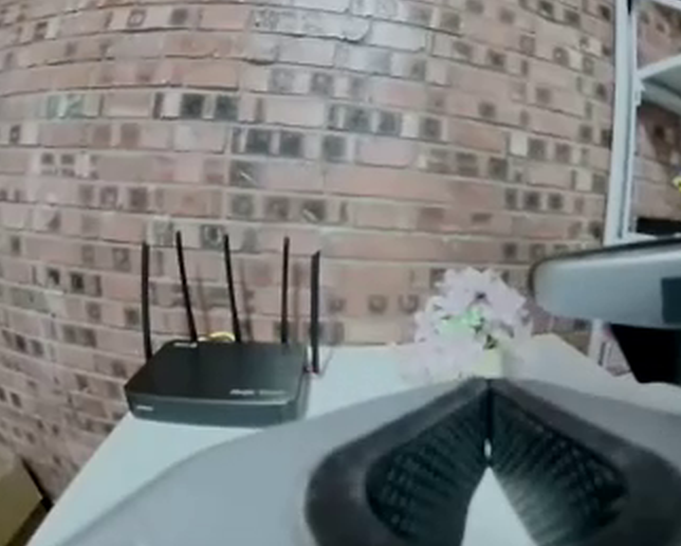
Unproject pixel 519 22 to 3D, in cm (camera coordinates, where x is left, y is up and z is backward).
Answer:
(-34.7, 55.5, -48.6)

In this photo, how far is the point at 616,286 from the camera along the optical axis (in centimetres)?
8.7

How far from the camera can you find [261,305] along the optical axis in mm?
664

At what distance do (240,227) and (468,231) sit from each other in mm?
447

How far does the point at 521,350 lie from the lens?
1.957ft

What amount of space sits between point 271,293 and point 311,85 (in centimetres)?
39.9

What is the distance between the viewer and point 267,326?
0.673 metres

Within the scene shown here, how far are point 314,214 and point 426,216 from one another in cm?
21.6

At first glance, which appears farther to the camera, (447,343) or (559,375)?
(559,375)

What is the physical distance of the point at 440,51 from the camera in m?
0.523

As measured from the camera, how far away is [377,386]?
0.531 m

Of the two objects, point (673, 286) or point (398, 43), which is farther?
point (398, 43)

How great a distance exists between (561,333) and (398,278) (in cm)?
43.5

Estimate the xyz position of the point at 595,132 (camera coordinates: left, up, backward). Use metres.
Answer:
(-0.577, 0.330, -0.530)

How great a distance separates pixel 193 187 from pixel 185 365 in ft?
1.034

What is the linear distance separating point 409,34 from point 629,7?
586 mm

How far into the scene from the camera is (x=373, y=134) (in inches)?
22.61

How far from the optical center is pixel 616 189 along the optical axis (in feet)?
1.674

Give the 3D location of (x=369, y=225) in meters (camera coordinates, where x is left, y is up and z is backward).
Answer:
(-0.052, 0.091, -0.616)

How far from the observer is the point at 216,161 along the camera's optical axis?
0.604 m

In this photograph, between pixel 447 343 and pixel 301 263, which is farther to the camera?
pixel 301 263
